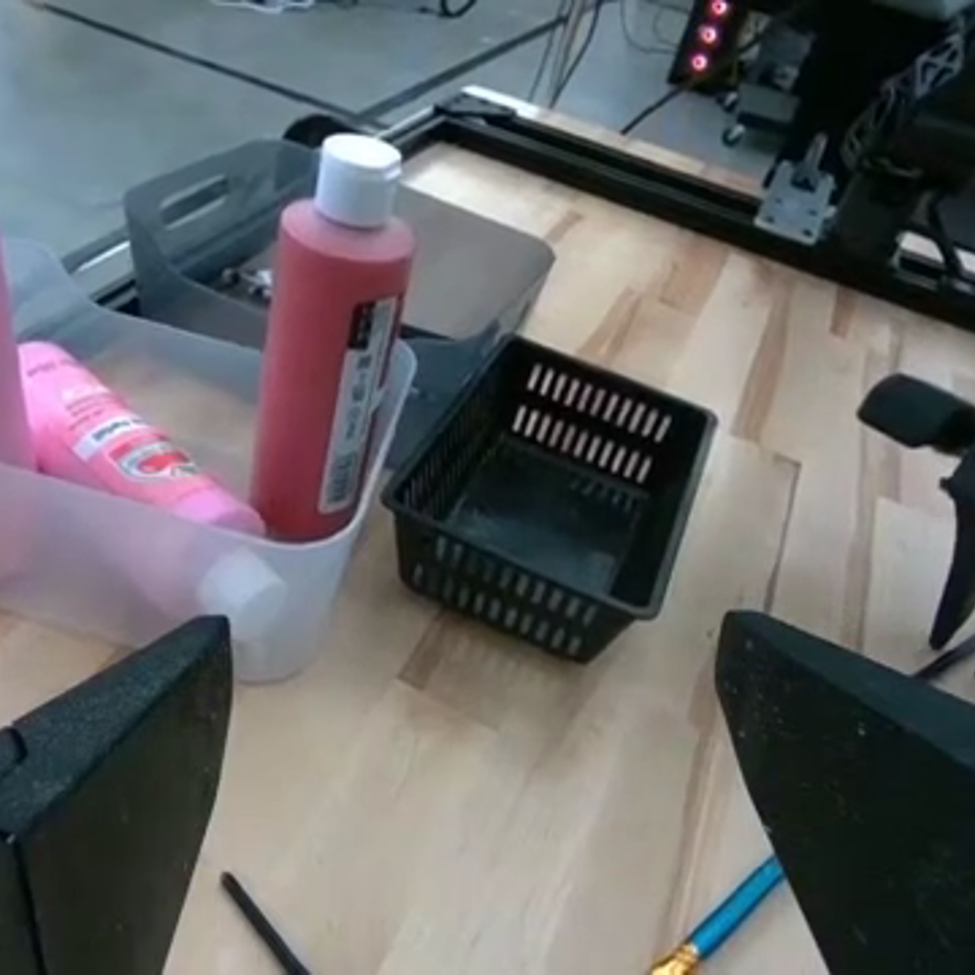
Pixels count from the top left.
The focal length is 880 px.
* **the black basket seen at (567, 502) distance from fingertips:** 0.33m
